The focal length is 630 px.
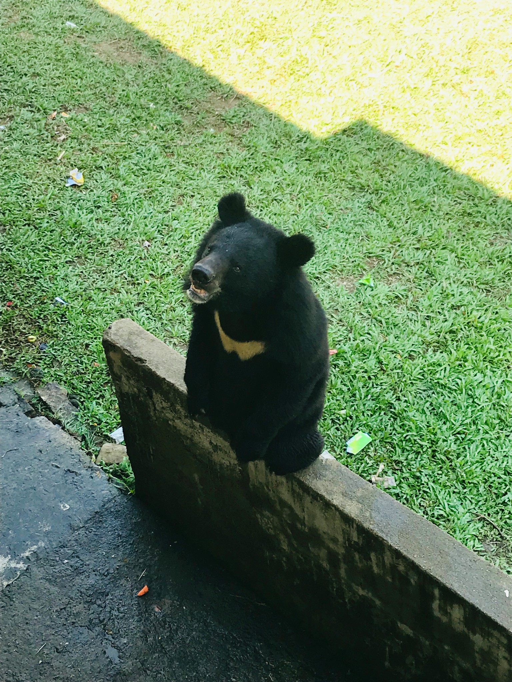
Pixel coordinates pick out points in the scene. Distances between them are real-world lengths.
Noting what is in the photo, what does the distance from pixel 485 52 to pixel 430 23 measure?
30.6 inches

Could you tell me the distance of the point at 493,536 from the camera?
323cm

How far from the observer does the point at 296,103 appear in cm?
666

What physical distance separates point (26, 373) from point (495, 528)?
2893 mm

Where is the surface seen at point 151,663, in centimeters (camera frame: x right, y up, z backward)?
(-46, -142, -280)

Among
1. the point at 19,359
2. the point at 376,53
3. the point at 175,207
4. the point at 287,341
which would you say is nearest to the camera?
the point at 287,341

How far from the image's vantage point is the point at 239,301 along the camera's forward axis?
7.34 feet

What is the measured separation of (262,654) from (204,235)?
1862 millimetres

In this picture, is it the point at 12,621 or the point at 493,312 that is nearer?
the point at 12,621

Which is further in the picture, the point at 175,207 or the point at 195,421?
the point at 175,207

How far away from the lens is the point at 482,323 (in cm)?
438

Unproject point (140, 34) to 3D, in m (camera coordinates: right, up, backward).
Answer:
(-1.40, 3.72, -7.68)

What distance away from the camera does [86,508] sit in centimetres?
334

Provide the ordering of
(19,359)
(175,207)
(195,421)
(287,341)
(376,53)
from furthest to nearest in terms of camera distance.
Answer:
(376,53), (175,207), (19,359), (195,421), (287,341)

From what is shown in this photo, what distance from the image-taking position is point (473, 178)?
5730 millimetres

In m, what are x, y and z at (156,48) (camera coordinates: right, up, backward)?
(-1.17, 3.44, -7.46)

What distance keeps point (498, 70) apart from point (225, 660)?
21.0ft

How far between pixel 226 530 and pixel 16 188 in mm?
3848

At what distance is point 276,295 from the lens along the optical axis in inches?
88.9

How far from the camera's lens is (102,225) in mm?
5164

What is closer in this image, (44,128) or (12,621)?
(12,621)

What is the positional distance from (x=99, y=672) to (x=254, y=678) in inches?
26.5

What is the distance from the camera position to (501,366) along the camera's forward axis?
408 centimetres
